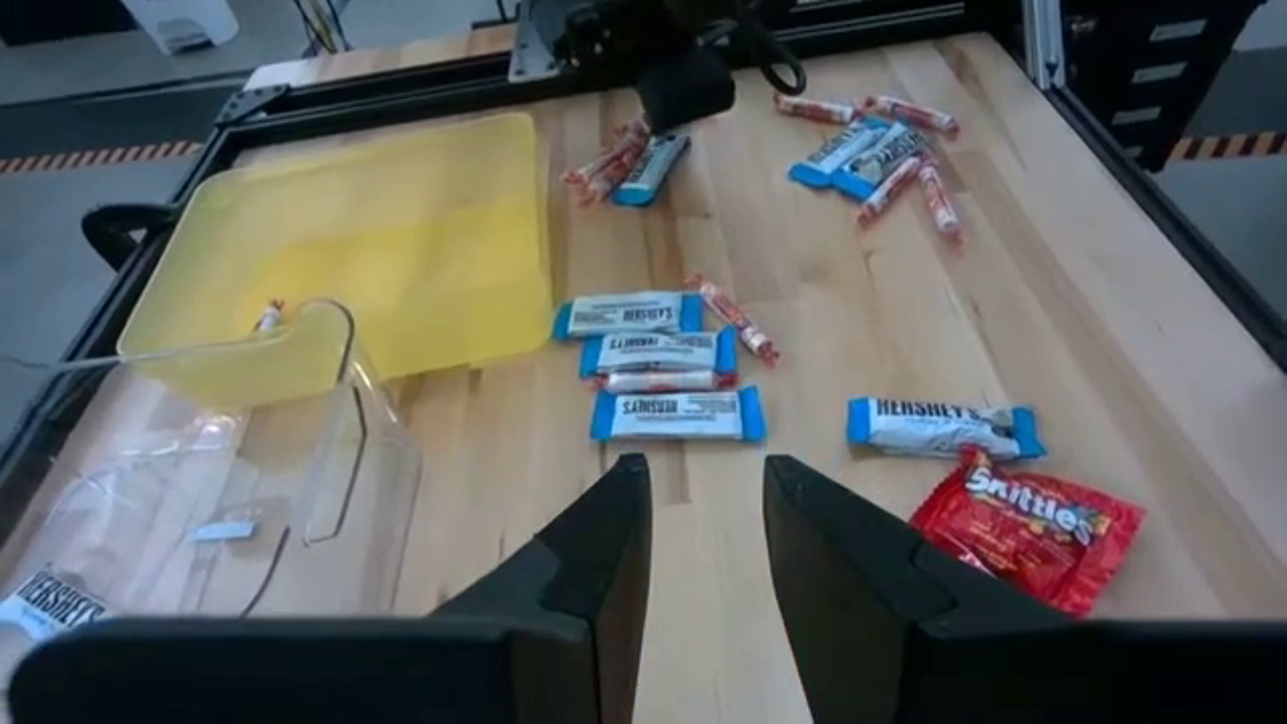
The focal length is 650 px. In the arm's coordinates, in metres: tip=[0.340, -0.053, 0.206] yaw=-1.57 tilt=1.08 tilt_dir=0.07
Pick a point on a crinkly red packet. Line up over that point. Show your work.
Crinkly red packet: at (1030, 525)
Where the gripper would land: below the image
Error right in the image ≈ 0.139 m
Error up in the image ≈ 0.083 m
Image right, in the arm's axes = (cos(yaw), sin(yaw)) = (cos(-1.57), sin(-1.57)) = (0.001, -1.000)
Image up, in the arm's axes = (-sin(yaw), cos(yaw)) = (1.000, 0.001)
Move = error right × image right + error up × image up = 0.139 × (0.001, -1.000) + 0.083 × (1.000, 0.001) = (0.083, -0.139) m
Goal = tip + move = (0.340, -0.053) + (0.083, -0.139) = (0.423, -0.192) m
Distance to move = √(0.083² + (-0.139)²) = 0.162 m
Lined up to begin with (within 0.02 m)? 0.162 ≥ 0.02, so no
